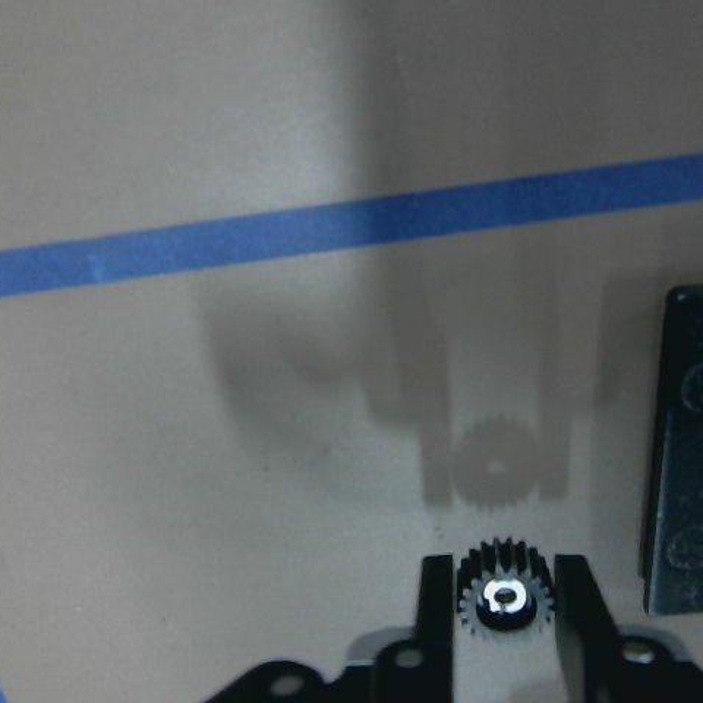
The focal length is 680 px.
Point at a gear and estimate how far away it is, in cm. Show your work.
Pixel: (503, 579)
Edges: (505, 541), (505, 634)
Apparent span = 634 - 541 = 93 px
Physical span ≈ 2.1 cm
Depth = focal length * physical span / apparent span = 680 * 2.1 / 93 = 15.4 cm
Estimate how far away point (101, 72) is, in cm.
13.1
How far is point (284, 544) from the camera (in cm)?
17.6
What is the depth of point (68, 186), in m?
0.14
